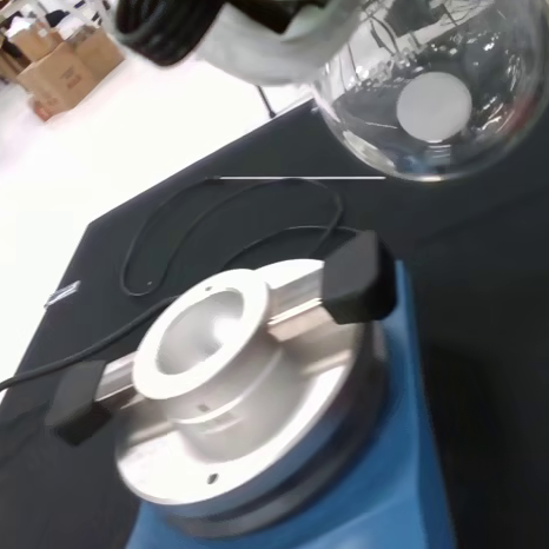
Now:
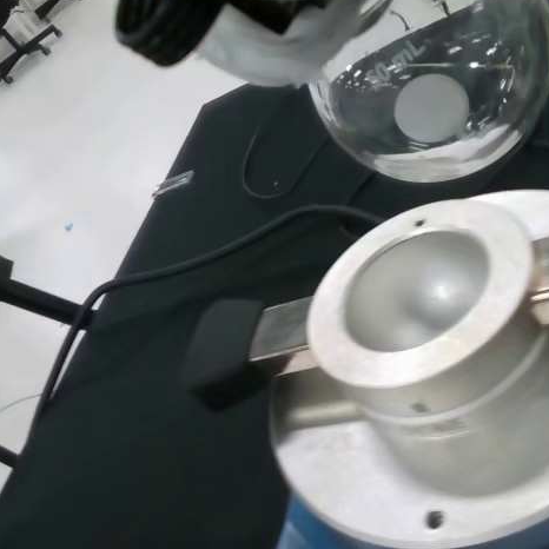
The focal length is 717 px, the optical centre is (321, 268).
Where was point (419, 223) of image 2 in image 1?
[208, 289]
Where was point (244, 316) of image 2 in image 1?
[92, 371]
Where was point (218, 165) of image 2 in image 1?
[101, 273]
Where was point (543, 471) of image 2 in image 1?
[278, 433]
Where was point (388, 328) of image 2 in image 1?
[188, 362]
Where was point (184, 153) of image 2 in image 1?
[71, 268]
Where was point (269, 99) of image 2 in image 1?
[144, 213]
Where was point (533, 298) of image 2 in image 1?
[268, 324]
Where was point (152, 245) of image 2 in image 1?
[44, 349]
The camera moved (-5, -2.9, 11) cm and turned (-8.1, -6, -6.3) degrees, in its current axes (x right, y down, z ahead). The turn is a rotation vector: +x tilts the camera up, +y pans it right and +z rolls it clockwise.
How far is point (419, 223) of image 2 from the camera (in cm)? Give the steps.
Same point in image 1: (208, 289)
Lens distortion: small
Corrected for the turn = (208, 289) rotated by (8.1, 6, 6.3) degrees = (287, 179)
Disparity in x = 287 − 419 = -132 px
Pixels from centre = 287 − 321 = -34 px
Depth = (focal length × move right − pixels from centre × move ahead) ÷ disparity = (717 × (-5) − (-34) × 11) ÷ (-132) = (-3585 − (-374)) ÷ (-132) = -3211 ÷ (-132) = 24.3 cm
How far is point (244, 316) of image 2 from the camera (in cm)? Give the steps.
Same point in image 1: (92, 371)
Lens distortion: small
Corrected for the turn = (92, 371) rotated by (8.1, 6, 6.3) degrees = (170, 247)
Disparity in x = 170 − 244 = -74 px
Pixels from centre = 170 − 321 = -151 px
Depth = (focal length × move right − pixels from centre × move ahead) ÷ disparity = (717 × (-5) − (-151) × 11) ÷ (-74) = (-3585 − (-1661)) ÷ (-74) = -1924 ÷ (-74) = 26.0 cm
